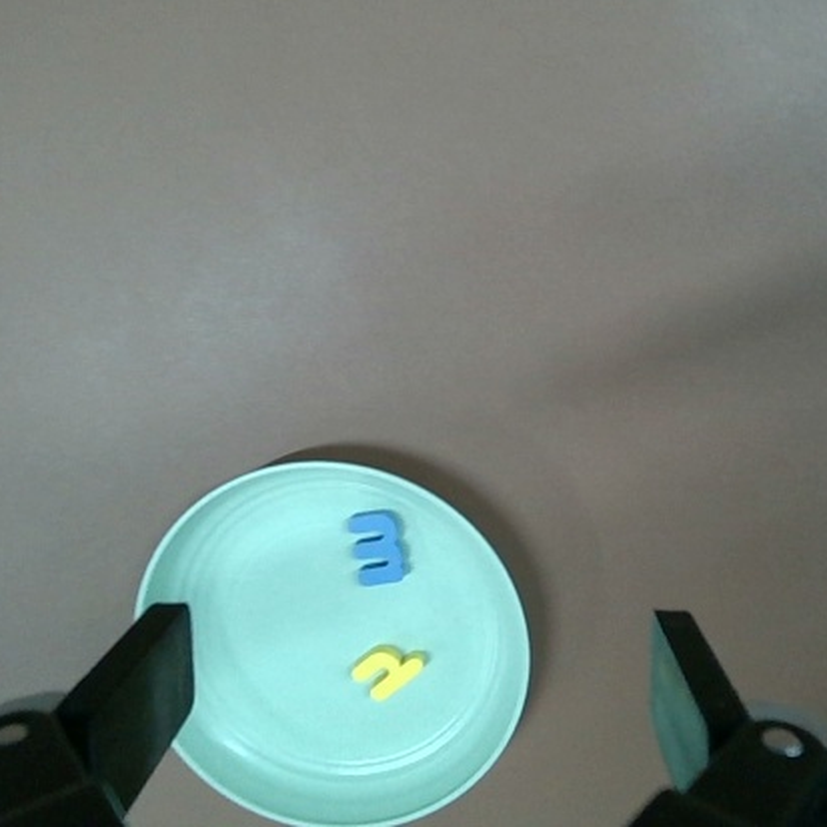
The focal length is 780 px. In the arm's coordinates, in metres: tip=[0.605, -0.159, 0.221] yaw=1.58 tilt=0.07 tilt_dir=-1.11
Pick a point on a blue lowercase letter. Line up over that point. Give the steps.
Blue lowercase letter: at (383, 547)
Going straight down, the gripper lands at: (480, 425)
Error right in the image ≈ -0.051 m
Error up in the image ≈ -0.061 m
Image right, in the arm's axes = (cos(yaw), sin(yaw)) = (cos(1.58), sin(1.58)) = (-0.009, 1.000)
Image up, in the arm's axes = (-sin(yaw), cos(yaw)) = (-1.000, -0.009)
Move = error right × image right + error up × image up = -0.051 × (-0.009, 1.000) + (-0.061) × (-1.000, -0.009) = (0.061, -0.050) m
New position = tip + move = (0.605, -0.159) + (0.061, -0.050) = (0.666, -0.209) m
Length of the move = √(0.061² + (-0.050)²) = 0.079 m
Already lined up (within 0.02 m)? 0.079 ≥ 0.02, so no
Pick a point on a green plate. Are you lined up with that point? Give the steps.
Green plate: at (207, 567)
Going straight down, the gripper lands at: (480, 425)
Error right in the image ≈ -0.145 m
Error up in the image ≈ -0.074 m
Image right, in the arm's axes = (cos(yaw), sin(yaw)) = (cos(1.58), sin(1.58)) = (-0.009, 1.000)
Image up, in the arm's axes = (-sin(yaw), cos(yaw)) = (-1.000, -0.009)
Move = error right × image right + error up × image up = -0.145 × (-0.009, 1.000) + (-0.074) × (-1.000, -0.009) = (0.075, -0.144) m
New position = tip + move = (0.605, -0.159) + (0.075, -0.144) = (0.680, -0.303) m
Length of the move = √(0.075² + (-0.144)²) = 0.162 m
Lined up (within 0.02 m)? 0.162 ≥ 0.02, so no
